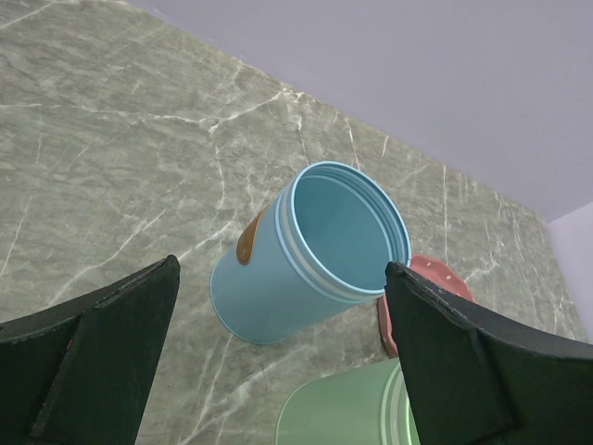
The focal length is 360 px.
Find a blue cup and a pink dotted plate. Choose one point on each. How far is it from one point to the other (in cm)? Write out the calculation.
Blue cup: at (309, 260), depth ~ 22.7 cm
Pink dotted plate: at (433, 269), depth ~ 51.2 cm
Gap in the image plane ~ 19.0 cm
Depth gap = 51.2 - 22.7 = 28.5 cm
Straight-line distance = sqrt(gap in the image plane**2 + depth gap**2) = sqrt(19.0**2 + 28.5**2) = 34.3 cm
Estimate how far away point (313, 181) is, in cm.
28.5
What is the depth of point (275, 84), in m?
0.544
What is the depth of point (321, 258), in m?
0.357
